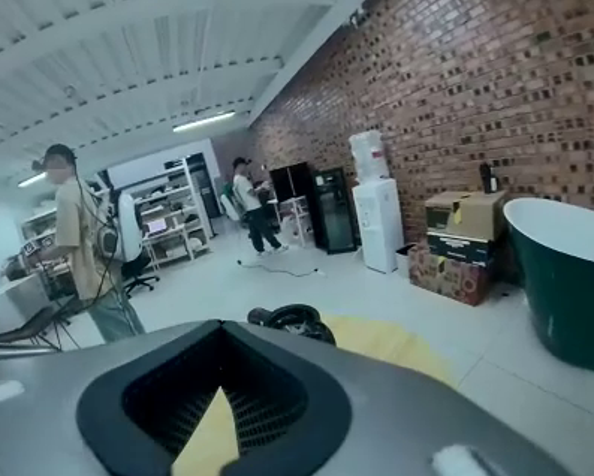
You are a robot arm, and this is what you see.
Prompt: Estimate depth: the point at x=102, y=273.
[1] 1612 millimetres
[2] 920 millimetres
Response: [2] 920 millimetres

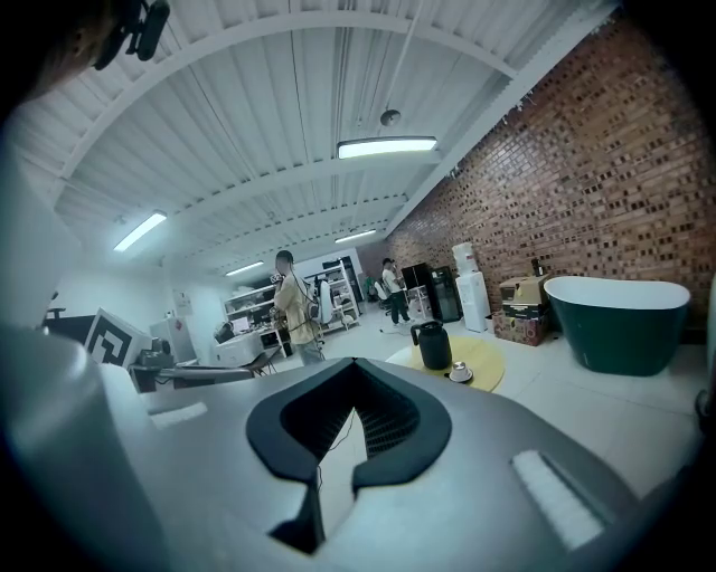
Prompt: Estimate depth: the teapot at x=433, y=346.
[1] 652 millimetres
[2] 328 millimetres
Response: [1] 652 millimetres

